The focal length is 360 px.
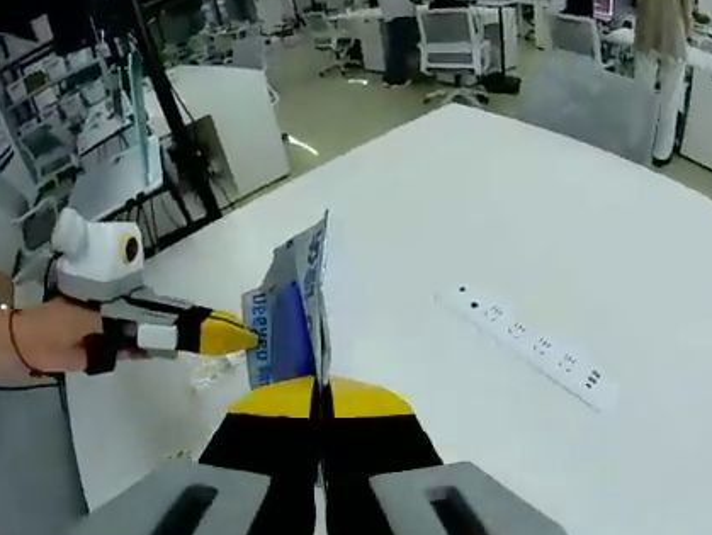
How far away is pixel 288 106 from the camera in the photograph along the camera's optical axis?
3596 millimetres

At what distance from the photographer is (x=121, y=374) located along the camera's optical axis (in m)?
0.454

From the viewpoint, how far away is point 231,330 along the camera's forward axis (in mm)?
275

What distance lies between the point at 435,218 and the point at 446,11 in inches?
95.47

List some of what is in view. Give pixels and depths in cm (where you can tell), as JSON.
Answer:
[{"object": "white power strip", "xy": [542, 349], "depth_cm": 40.5}, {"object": "pack", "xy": [293, 313]}]

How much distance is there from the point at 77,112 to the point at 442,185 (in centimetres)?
475.1

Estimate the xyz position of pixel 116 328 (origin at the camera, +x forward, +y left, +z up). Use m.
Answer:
(0.234, 0.184, -0.055)

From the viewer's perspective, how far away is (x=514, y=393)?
1.229ft

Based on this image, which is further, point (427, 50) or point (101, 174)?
point (427, 50)

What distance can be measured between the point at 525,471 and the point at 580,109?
2.967 ft

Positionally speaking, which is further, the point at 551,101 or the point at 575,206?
the point at 551,101

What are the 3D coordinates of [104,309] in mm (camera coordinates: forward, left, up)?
(233, 196, -41)

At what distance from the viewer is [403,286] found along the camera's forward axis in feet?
1.721

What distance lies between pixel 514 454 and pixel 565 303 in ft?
0.744

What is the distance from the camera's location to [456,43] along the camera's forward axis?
233.5cm

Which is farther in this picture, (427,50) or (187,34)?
(187,34)

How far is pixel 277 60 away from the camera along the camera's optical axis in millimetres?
4520

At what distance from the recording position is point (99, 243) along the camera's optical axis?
0.794 ft
